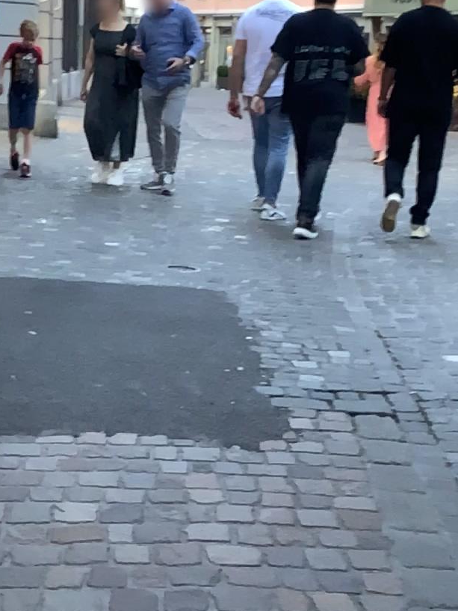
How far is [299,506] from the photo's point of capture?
3173mm

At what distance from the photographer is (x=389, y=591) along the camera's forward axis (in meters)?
2.72

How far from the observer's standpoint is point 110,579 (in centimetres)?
267

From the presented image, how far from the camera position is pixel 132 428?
369 cm

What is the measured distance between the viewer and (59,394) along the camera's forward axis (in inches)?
155
